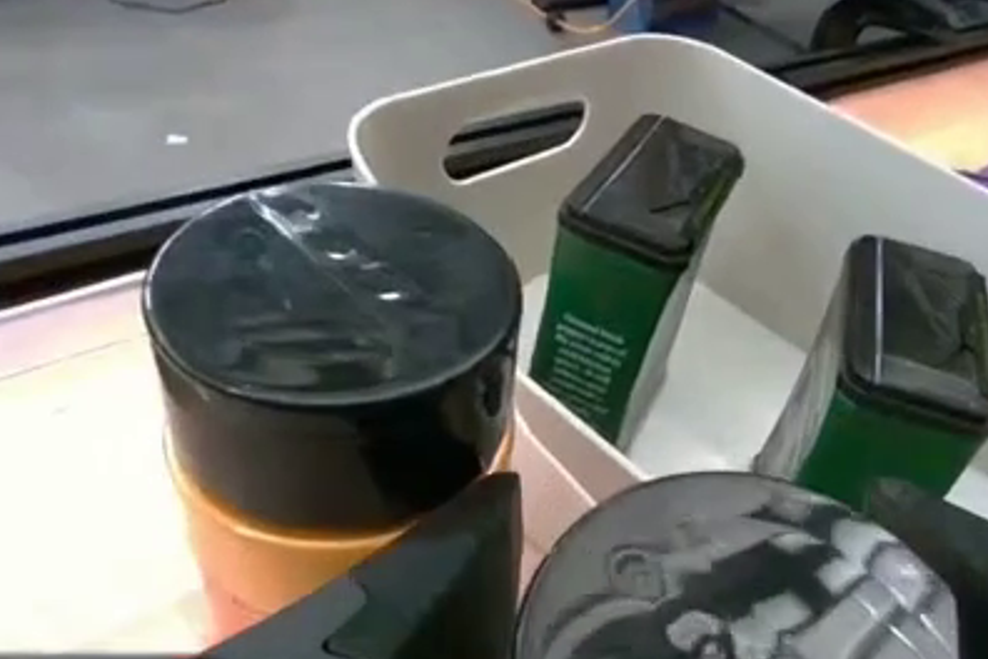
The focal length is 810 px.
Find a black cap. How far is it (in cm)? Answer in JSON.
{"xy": [330, 418], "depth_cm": 9.0}
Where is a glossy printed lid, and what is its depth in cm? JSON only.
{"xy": [742, 642], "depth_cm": 7.8}
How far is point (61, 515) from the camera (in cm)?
19.6
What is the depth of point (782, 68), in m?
0.443
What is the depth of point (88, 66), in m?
1.945
